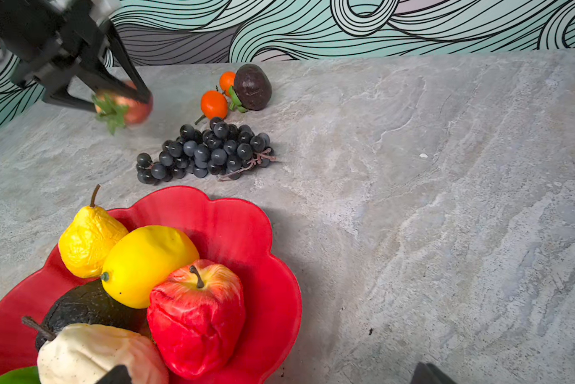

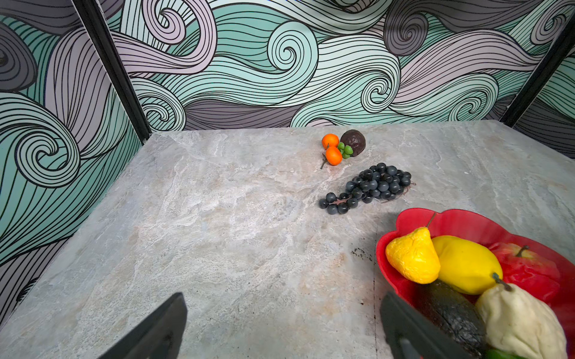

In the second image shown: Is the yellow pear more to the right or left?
Right.
